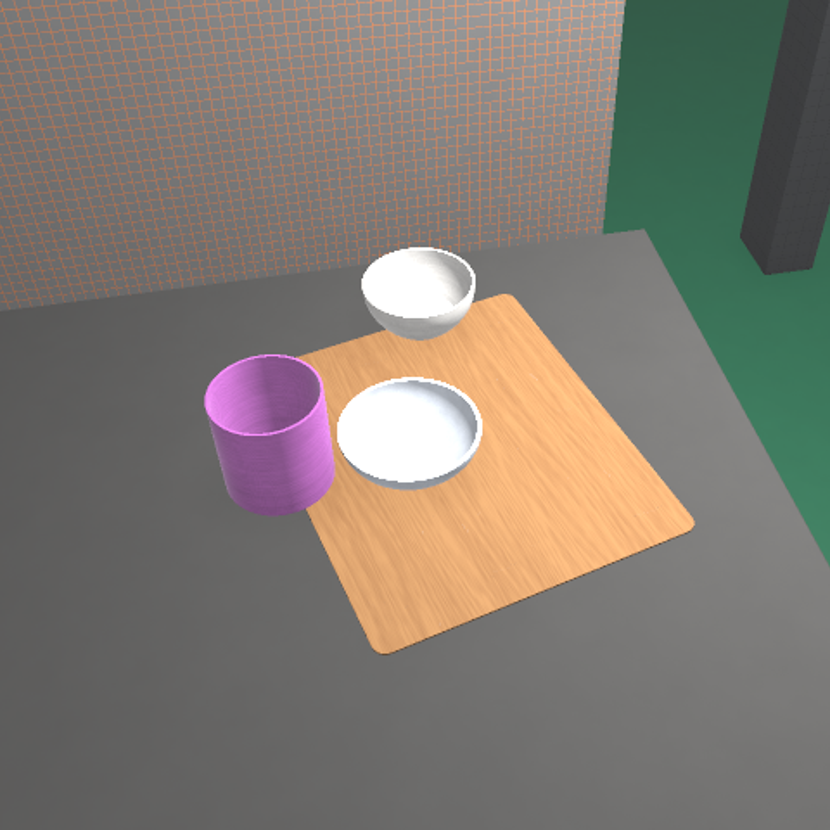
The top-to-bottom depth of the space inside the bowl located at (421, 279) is 4.8 centimeters.
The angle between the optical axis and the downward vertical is 45 deg.
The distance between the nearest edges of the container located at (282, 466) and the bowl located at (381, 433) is 0.6 centimeters.
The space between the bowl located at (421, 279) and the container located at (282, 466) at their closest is 15.1 centimeters.
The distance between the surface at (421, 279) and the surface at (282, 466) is 35.3 centimeters.
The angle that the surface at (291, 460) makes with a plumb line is 0 deg.
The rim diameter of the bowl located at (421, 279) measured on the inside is 11.7 centimeters.
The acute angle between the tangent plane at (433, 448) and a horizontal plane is 0 deg.
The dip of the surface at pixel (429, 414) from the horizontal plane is 42 deg.
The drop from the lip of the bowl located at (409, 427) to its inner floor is 3.8 centimeters.
